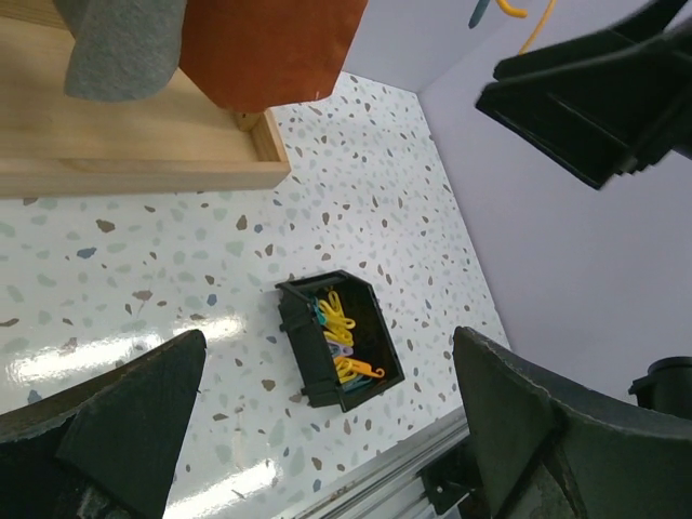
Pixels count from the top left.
Prompt: For this image, determine the depth of pixel (639,178). No need to be exact. Say it as you would aloud.
Response: seventy-four centimetres

Prompt: What's the depth to pixel (161,116)? No need to be exact. Say it as you would aloud.
Response: fifty-six centimetres

Prompt: Checking: how far is pixel (663,290) from my camera right now? No need to be exact. Say it as you would aloud.
Response: seventy-three centimetres

Prompt: I need to know which of pixel (418,311) and pixel (81,353) is farther from the camera.
Response: pixel (418,311)

Prompt: Which of pixel (177,191) and pixel (174,489) is the camera farther from?
Response: pixel (177,191)

